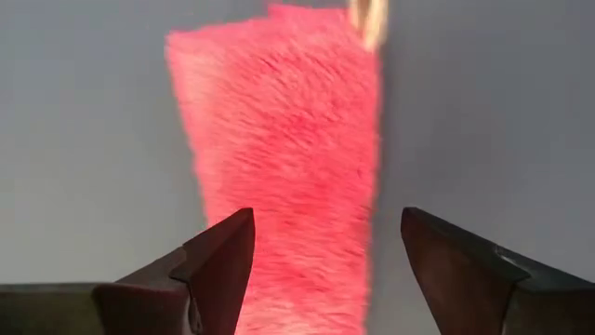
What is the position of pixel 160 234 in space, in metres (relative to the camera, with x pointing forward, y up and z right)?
(0.170, -0.036, -0.079)

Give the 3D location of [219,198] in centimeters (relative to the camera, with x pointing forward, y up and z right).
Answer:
(15.3, -1.4, -4.1)

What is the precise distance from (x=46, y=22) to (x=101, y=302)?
0.179 m

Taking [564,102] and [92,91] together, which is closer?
[564,102]

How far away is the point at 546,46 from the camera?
0.109 meters

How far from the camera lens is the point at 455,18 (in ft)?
0.369

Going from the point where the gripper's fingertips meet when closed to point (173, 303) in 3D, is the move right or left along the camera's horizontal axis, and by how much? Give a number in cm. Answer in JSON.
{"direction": "left", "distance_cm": 3.2}

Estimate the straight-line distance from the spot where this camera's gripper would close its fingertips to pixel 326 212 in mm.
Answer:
34

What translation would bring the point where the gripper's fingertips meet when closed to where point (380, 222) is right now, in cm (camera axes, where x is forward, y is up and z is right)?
(3.0, -0.5, 2.7)

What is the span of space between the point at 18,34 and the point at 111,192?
9.4 cm

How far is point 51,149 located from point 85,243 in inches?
2.35

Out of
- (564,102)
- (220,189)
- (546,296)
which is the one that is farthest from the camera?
(220,189)

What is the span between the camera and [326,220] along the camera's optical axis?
144mm

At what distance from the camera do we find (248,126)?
5.52 inches

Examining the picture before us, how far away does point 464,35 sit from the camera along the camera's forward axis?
0.372 feet

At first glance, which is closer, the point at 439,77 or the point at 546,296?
the point at 546,296

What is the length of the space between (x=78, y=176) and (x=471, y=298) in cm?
19.9

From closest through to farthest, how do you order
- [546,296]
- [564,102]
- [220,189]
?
[546,296], [564,102], [220,189]

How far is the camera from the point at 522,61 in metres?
0.111

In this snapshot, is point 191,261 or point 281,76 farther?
point 281,76

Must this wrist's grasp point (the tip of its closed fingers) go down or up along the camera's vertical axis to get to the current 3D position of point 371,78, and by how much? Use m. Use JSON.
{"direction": "up", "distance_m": 0.057}

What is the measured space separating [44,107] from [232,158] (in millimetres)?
115

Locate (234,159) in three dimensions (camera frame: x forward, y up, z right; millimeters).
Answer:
(146, 5, -32)

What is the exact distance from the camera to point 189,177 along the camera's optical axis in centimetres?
15.6

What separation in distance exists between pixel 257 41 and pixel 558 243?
15.4 cm

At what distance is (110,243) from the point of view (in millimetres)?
180

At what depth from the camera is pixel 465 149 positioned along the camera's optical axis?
12.4cm
